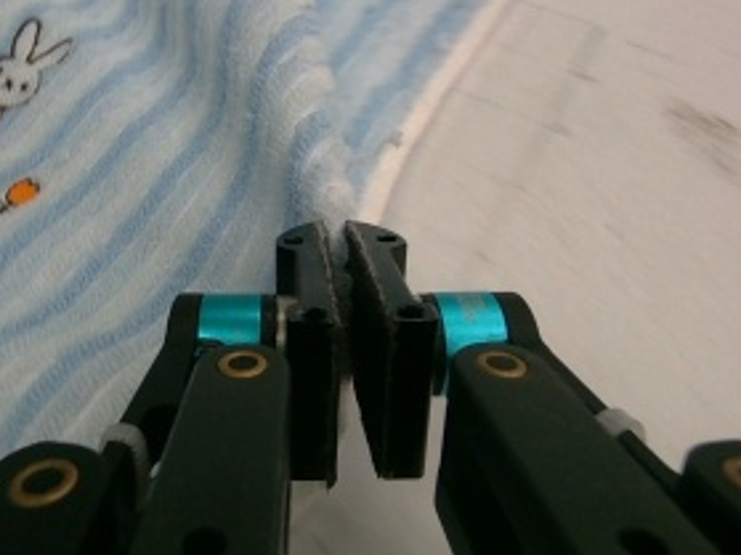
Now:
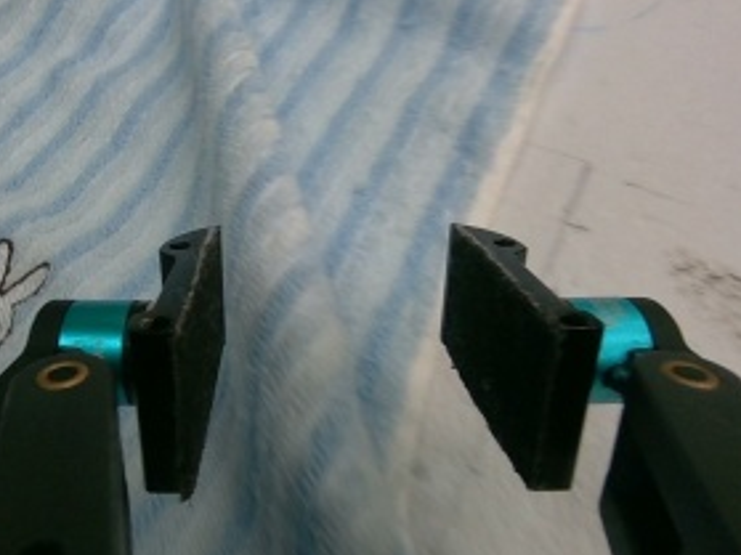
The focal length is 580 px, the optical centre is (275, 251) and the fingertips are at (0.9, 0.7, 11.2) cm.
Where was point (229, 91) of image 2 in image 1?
out of view
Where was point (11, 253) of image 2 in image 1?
[39, 30]
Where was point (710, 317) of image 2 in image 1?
[697, 150]
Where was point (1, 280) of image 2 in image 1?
[30, 51]
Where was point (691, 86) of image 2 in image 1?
out of view
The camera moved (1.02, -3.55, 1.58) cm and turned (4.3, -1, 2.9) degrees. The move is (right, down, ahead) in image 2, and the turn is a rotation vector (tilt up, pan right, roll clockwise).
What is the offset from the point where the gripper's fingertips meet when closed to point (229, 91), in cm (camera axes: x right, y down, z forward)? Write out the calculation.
Same point in image 1: out of view, so can't triangulate
Depth: about 17.8 cm
Right of the camera = (x - centre x) * depth / focal length = (229 - 275) * 17.8 / 580 = -1.4 cm
Down from the camera = (y - centre y) * depth / focal length = (91 - 251) * 17.8 / 580 = -4.9 cm
Offset = (right, down, depth) - fingertips = (-1.4, -4.9, 17.8) - (0.9, 0.7, 11.2) = (-2.3, -5.6, 6.6) cm
Would the fingertips close on that exact spot? no
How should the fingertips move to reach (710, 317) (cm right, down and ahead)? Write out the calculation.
Same point in image 1: (697, 150)
Lens distortion: small
Without the rotation = (697, 150) rotated by (-4.3, 1, -2.9) degrees = (703, 172)
Parallax in y = 172 - 317 = -145 px
Pixels from centre = 172 - 251 = -79 px
Depth = (focal length * move down - pixels from centre * move ahead) / parallax = (580 * (-3.55) - (-79) * 1.58) / (-145) = (-2059 - (-124.82)) / (-145) = -1934.18 / (-145) = 13.3 cm
Right of the camera: about 10.1 cm
Down from the camera: about 1.5 cm
Offset = (right, down, depth) - fingertips = (10.1, 1.5, 13.3) - (0.9, 0.7, 11.2) = (9.2, 0.8, 2.1) cm
Would the fingertips close on that exact spot? no
